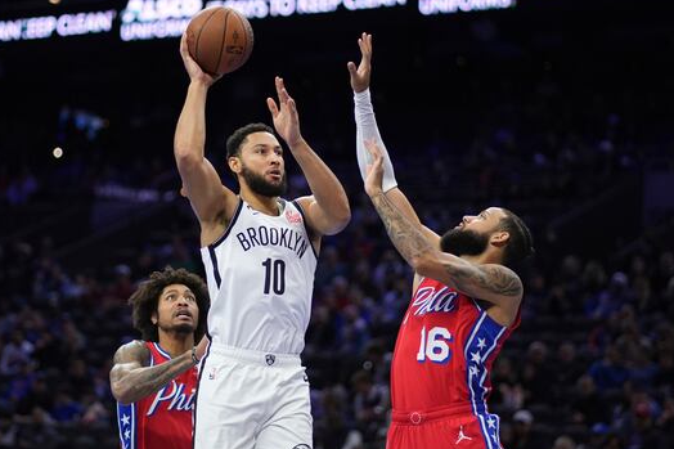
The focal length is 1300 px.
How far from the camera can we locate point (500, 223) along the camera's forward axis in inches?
264

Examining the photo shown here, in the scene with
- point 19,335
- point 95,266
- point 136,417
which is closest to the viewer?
point 136,417

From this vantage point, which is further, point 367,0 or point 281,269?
point 367,0

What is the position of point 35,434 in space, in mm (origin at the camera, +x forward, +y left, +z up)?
(16212, 3770, -2621)

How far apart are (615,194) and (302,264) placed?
14865 mm

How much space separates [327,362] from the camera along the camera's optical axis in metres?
16.0

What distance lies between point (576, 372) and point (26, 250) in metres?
12.5

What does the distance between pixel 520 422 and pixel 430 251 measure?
6558 millimetres

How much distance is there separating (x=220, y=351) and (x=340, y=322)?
1105cm

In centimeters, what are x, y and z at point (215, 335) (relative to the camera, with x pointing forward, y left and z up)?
(630, 59, -54)

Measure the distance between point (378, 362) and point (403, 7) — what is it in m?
6.30

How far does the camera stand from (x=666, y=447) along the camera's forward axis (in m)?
12.2

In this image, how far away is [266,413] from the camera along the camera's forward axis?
6.17m

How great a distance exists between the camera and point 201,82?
6.24 meters

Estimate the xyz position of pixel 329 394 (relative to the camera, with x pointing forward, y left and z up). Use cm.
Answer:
(1418, 8, -185)

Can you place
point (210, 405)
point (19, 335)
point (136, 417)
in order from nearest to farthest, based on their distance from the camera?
1. point (210, 405)
2. point (136, 417)
3. point (19, 335)

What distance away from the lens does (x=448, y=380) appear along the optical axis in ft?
21.2

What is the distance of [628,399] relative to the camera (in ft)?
43.3

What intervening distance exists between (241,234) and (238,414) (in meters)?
0.87

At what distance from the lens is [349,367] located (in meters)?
15.5

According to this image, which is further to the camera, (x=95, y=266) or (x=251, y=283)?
(x=95, y=266)

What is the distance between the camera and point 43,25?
74.1ft

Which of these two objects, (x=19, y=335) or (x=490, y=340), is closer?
(x=490, y=340)
